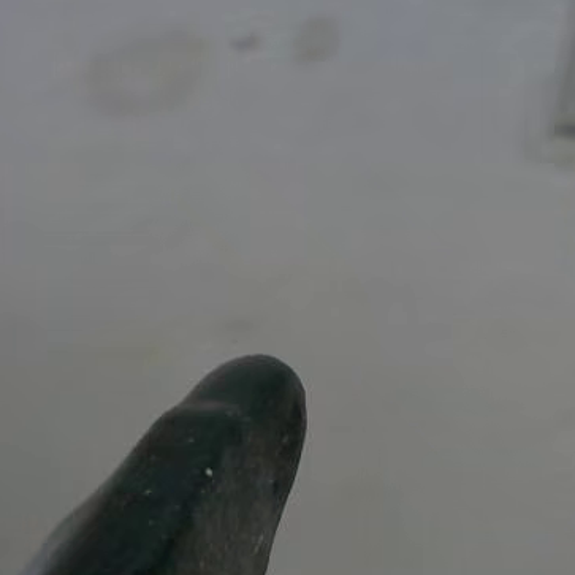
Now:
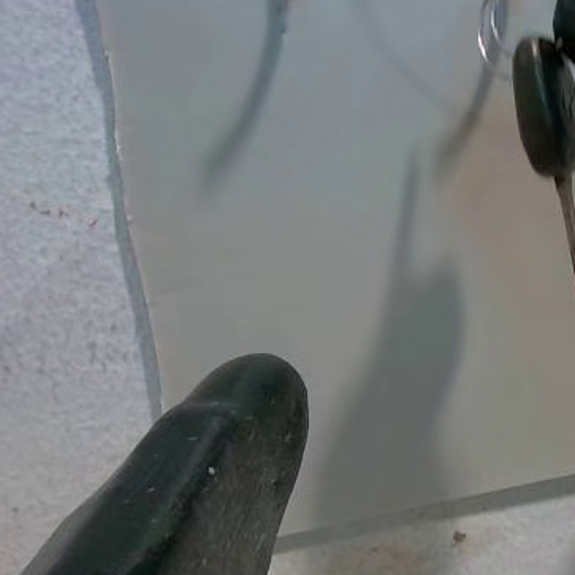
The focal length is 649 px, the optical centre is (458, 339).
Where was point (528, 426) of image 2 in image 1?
out of view
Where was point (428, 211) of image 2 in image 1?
out of view
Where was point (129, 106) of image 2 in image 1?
out of view
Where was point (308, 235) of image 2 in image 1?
out of view
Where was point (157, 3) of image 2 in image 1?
out of view
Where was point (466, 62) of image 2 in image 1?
out of view
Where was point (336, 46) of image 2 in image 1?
out of view
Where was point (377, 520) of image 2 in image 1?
out of view
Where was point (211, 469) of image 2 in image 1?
on the gripper
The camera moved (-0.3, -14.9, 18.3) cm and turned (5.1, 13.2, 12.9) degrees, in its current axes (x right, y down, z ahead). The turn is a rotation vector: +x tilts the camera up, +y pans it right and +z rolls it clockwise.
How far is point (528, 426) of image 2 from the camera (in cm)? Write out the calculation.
Same point in image 1: out of view, so can't triangulate
Depth by eye ≈ 24.4 cm
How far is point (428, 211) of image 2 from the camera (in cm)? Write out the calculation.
Same point in image 1: out of view, so can't triangulate
Depth by eye ≈ 20.3 cm
